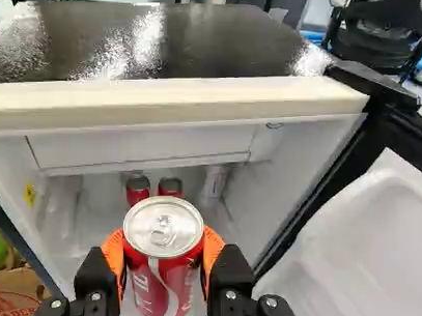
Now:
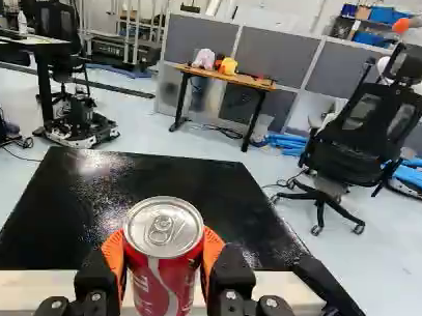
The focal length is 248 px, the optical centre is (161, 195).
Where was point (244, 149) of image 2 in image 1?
hidden
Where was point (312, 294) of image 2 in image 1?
[352, 93]
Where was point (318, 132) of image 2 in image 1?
[341, 11]
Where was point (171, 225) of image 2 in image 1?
moved
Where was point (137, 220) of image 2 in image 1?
moved
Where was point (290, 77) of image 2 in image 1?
out of view
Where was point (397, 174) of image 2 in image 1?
out of view
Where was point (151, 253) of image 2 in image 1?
moved
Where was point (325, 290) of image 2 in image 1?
[369, 83]
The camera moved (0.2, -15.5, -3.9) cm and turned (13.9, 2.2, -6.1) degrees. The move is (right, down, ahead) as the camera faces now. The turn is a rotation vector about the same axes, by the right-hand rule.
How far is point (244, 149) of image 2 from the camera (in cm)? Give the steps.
Match in image 1: hidden, so can't triangulate
Depth: about 283.8 cm
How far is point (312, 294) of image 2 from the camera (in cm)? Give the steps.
Match in image 1: (352, 93)
Lens distortion: small
Corrected for the turn = (352, 93) rotated by (-13.9, -2.2, 6.1) degrees = (333, 178)
Parallax in y = 178 - 294 = -116 px
Pixels from centre = 178 - 195 = -17 px
Depth = (focal length * move down - pixels from centre * move ahead) / parallax = (248 * (-15.5) - (-17) * (-3.9)) / (-116) = (-3844 - 66.3) / (-116) = -3910.3 / (-116) = 33.7 cm
